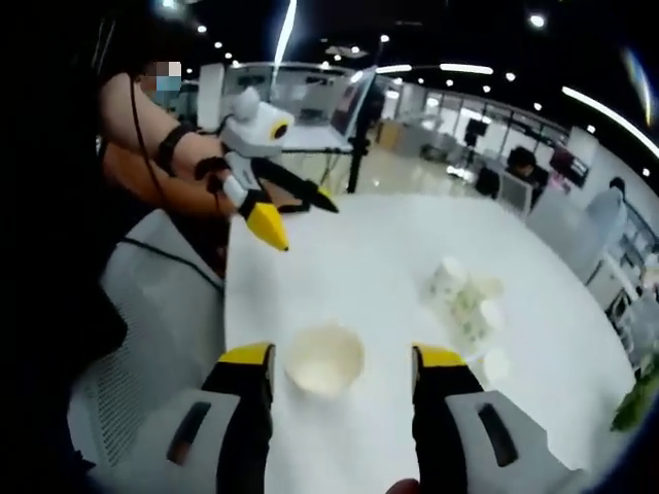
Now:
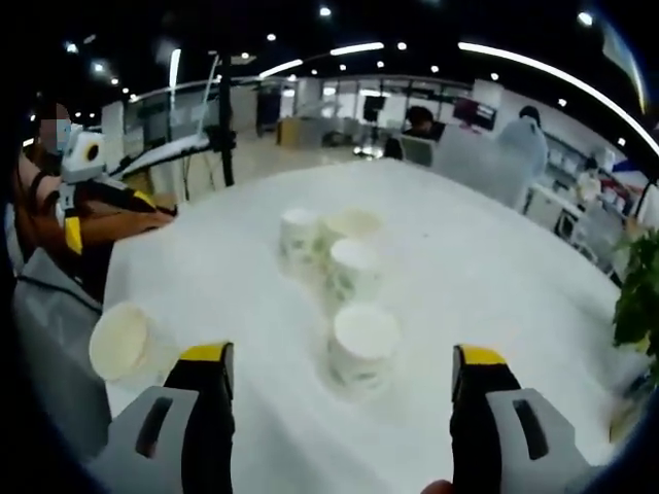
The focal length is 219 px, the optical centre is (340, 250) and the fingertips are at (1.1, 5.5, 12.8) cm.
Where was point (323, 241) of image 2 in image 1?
[465, 293]
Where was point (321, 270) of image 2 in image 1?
[452, 312]
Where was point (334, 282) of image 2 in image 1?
[471, 330]
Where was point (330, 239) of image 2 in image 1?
[473, 294]
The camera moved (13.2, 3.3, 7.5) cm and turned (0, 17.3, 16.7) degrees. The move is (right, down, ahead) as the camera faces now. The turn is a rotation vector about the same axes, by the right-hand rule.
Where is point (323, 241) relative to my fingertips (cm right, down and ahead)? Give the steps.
In image 1: (465, 293)
Lens distortion: too large to triangulate
Estimated depth ≈ 27.0 cm
Right of the camera = (x - centre x) · depth / focal length = (323 - 340) · 27.0 / 219 = -2.1 cm
Down from the camera = (y - centre y) · depth / focal length = (241 - 250) · 27.0 / 219 = -1.1 cm
Offset = (right, down, depth) - fingertips = (-2.1, -1.1, 27.0) - (1.1, 5.5, 12.8) = (-3.2, -6.6, 14.2) cm
Between the fingers? no
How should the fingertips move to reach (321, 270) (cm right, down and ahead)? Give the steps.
In image 1: (452, 312)
Lens distortion: too large to triangulate
Estimated depth ≈ 30.4 cm
Right of the camera = (x - centre x) · depth / focal length = (321 - 340) · 30.4 / 219 = -2.6 cm
Down from the camera = (y - centre y) · depth / focal length = (270 - 250) · 30.4 / 219 = 2.8 cm
Offset = (right, down, depth) - fingertips = (-2.6, 2.8, 30.4) - (1.1, 5.5, 12.8) = (-3.7, -2.7, 17.6) cm
Between the fingers? no
